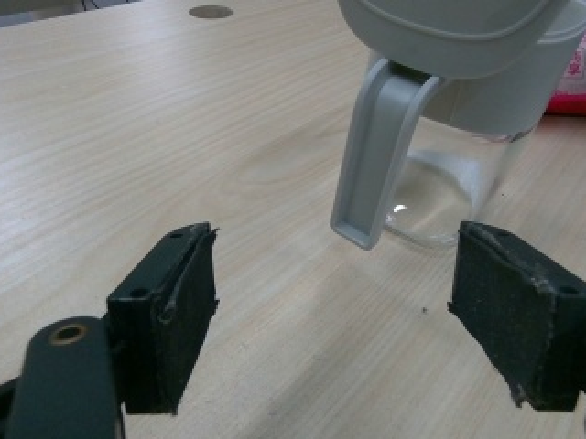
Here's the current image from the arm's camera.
Prompt: Taking depth into account, what's the distance between the surface at (176,337) and the surface at (242,74)? (Unit: cm)
Response: 30.0 centimeters

Prompt: Taking depth into account, what's the distance between the surface at (570,191) and the surface at (321,333)? (Unit: cm)
Response: 18.8 centimeters

Prompt: Taking depth into account, what's the distance between the surface at (281,218) and the surface at (491,271)? (Unit: cm)
Response: 13.6 centimeters

Prompt: I wonder if the surface at (281,218) is further away from the camera than the surface at (176,337). Answer yes or no.
Response: yes

Prompt: which one is more distant the surface at (138,96) or the surface at (570,191)
Response: the surface at (138,96)

Prompt: From the camera, how far is the surface at (491,271)? (Unit: cm)
Response: 8.3 centimeters

Prompt: depth from camera for the surface at (321,333)
(Unit: cm)
Response: 16.2 centimeters

Prompt: Determine whether the surface at (242,74) is positioned at a distance of less than 50 centimeters from the camera. Answer yes or no.
Response: yes

